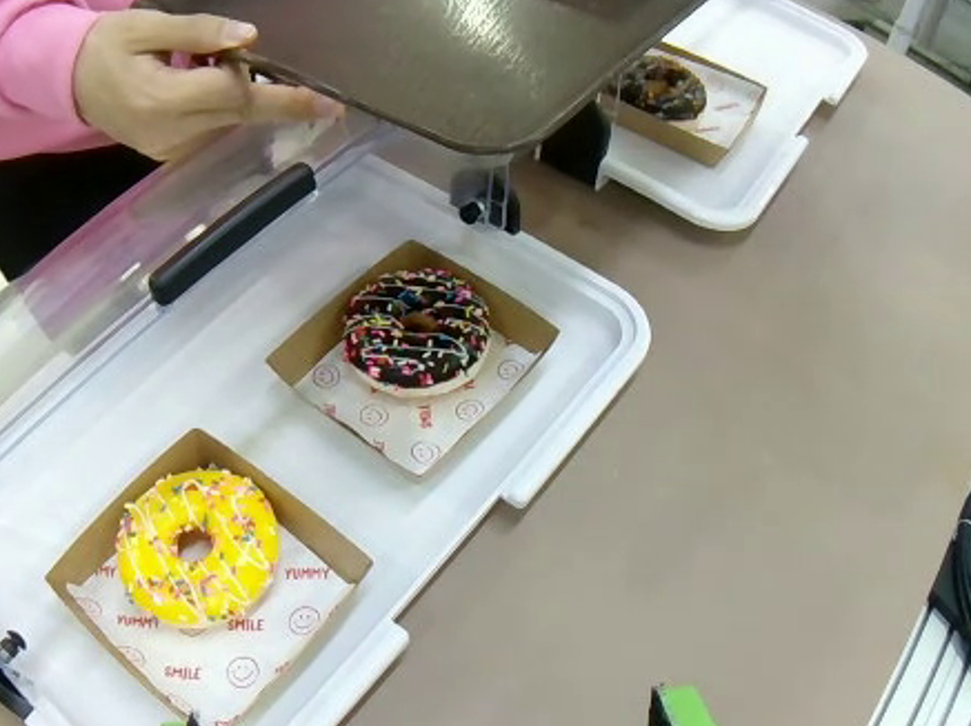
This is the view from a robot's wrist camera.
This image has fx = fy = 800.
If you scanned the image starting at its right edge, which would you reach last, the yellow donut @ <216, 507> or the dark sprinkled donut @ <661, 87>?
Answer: The yellow donut.
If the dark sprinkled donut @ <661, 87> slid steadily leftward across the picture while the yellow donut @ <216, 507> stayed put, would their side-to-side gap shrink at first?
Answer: Yes.
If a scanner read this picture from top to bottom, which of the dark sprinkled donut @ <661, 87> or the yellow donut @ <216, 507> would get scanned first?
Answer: The dark sprinkled donut.
